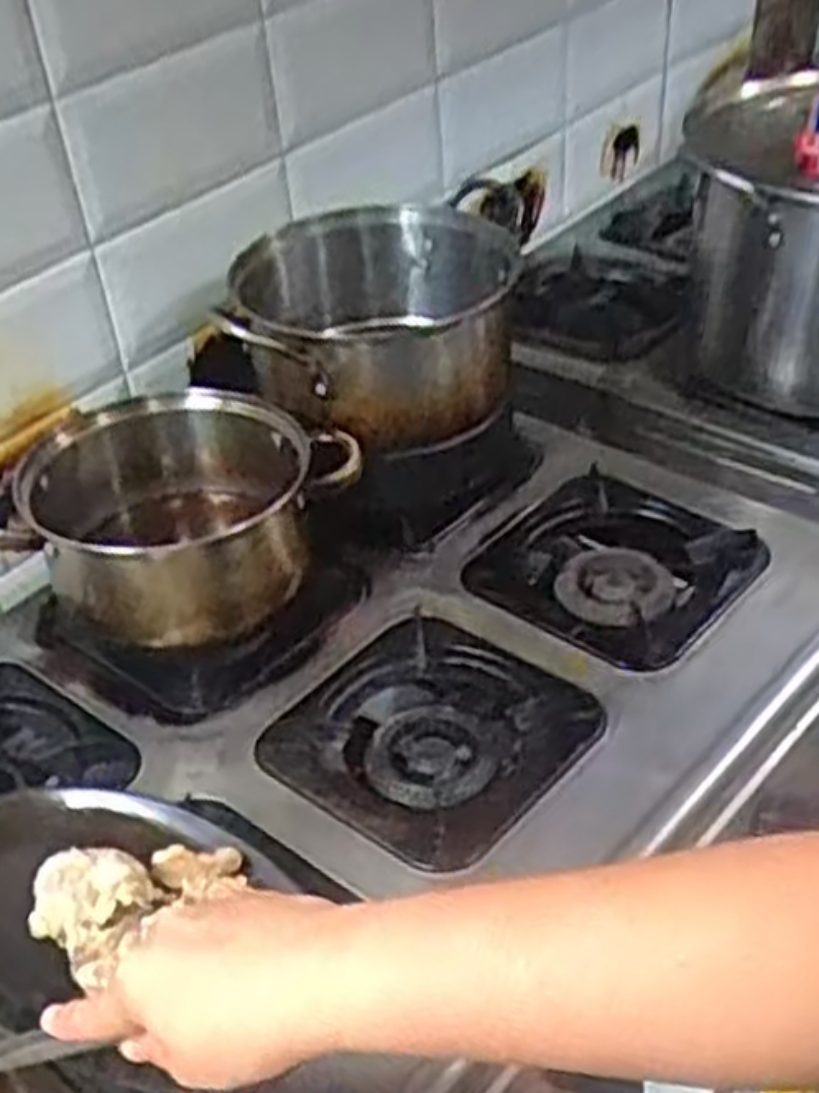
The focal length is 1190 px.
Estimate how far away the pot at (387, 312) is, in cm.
90.5
